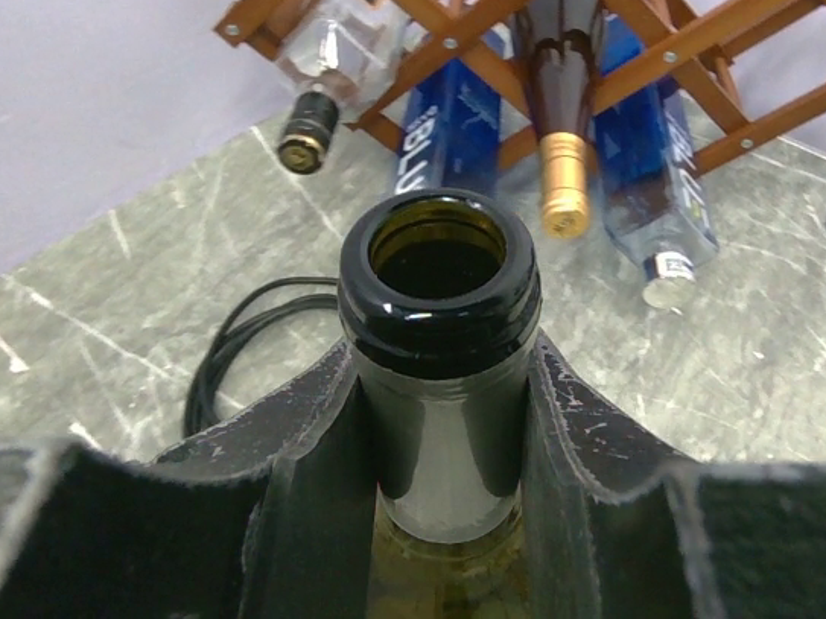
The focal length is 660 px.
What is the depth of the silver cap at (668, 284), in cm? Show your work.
Real span ≈ 3.7 cm
Opposite edges: (668, 251), (668, 307)
Span in pixels = 307 − 251 = 56 px
Depth = focal length × real span / span in pixels = 660 × 3.7 / 56 = 43.6 cm
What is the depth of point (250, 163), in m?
0.599
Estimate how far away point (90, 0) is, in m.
0.471
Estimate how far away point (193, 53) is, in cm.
55.4
